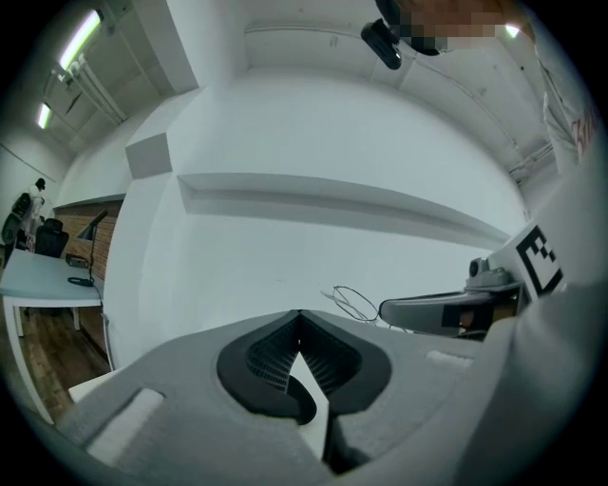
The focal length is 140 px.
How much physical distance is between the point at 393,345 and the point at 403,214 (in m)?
0.892

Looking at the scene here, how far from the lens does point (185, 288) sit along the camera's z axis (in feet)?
1.955

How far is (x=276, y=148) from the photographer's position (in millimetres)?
601

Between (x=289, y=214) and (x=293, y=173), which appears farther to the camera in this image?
(x=289, y=214)

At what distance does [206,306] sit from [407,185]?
1.140 m

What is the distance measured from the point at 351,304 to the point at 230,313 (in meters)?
0.565

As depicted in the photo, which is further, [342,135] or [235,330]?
[342,135]

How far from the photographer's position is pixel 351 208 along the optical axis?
723mm

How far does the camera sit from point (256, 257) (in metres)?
0.650

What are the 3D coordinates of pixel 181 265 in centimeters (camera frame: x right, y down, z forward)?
(-64.1, 12.6, 62.1)

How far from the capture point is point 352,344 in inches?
2.29

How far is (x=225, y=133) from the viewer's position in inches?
24.61

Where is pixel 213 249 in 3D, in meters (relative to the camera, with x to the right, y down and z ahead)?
(-0.450, 0.038, 0.649)

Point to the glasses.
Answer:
[353,302]

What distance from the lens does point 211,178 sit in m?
0.605

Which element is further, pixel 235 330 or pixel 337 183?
pixel 337 183

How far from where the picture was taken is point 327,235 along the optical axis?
687 mm

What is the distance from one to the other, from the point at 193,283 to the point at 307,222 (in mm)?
655
